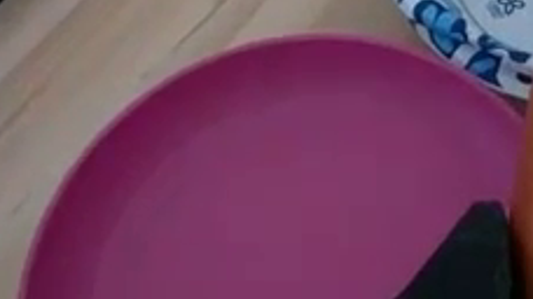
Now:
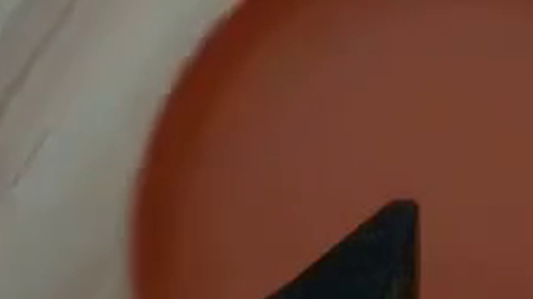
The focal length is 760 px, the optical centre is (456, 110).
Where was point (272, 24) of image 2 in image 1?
[195, 111]
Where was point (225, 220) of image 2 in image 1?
[129, 275]
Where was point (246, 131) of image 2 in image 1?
[160, 200]
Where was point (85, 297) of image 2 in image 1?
out of view
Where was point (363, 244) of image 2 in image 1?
on the gripper
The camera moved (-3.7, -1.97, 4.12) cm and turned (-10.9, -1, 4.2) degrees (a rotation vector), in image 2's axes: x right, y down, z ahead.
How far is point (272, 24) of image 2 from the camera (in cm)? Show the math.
Match in image 1: (195, 111)
Lens distortion: small
Corrected for the turn = (195, 111) rotated by (10.9, 1, -4.2) degrees = (201, -16)
Disparity in x = 201 - 272 = -71 px
Pixels from centre = 201 - 456 = -255 px
Depth = (focal length * move right - pixels from centre * move ahead) / disparity = (760 * (-3.7) - (-255) * 4.12) / (-71) = (-2812 - (-1050.6)) / (-71) = -1761.4 / (-71) = 24.8 cm
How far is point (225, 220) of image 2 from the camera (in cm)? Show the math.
Match in image 1: (129, 275)
Lens distortion: small
Corrected for the turn = (129, 275) rotated by (10.9, 1, -4.2) degrees = (160, 149)
Disparity in y = 149 - 220 = -71 px
Pixels from centre = 149 - 110 = 39 px
Depth = (focal length * move down - pixels from centre * move ahead) / disparity = (760 * (-1.97) - 39 * 4.12) / (-71) = (-1497.2 - 160.68) / (-71) = -1657.88 / (-71) = 23.4 cm
